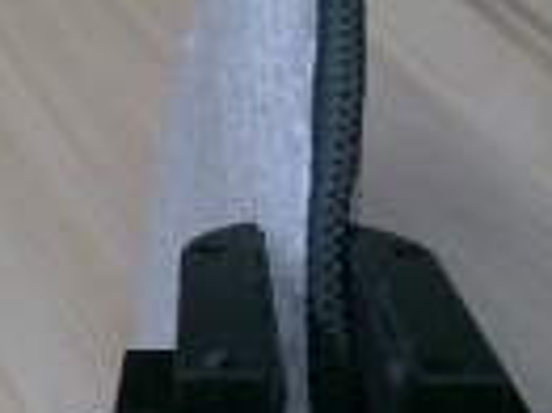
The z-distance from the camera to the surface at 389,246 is 98 mm.
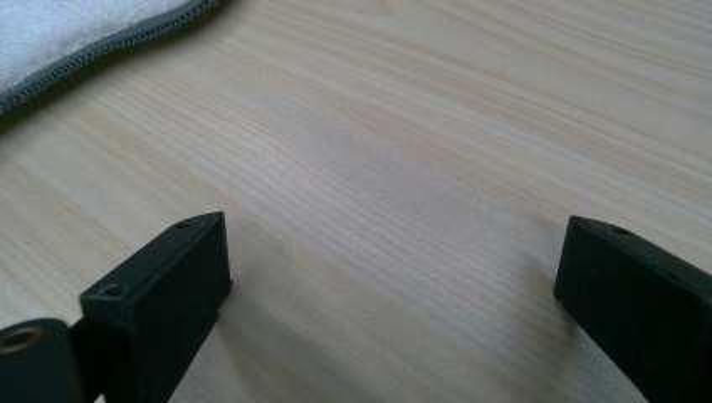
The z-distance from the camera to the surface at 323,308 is 97 mm.
